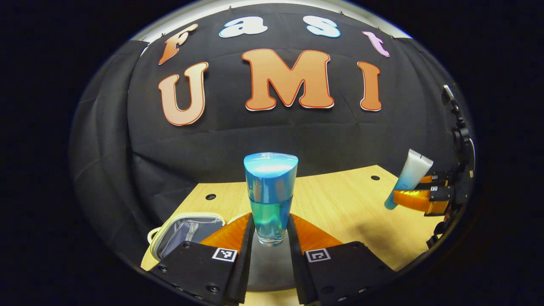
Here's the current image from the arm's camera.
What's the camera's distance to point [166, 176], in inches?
24.7 inches
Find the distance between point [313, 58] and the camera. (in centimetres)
41.8 centimetres
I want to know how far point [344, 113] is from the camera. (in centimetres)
53.6 centimetres
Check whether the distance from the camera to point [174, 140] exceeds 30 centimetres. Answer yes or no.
yes
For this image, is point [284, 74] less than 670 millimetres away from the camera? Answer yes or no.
yes
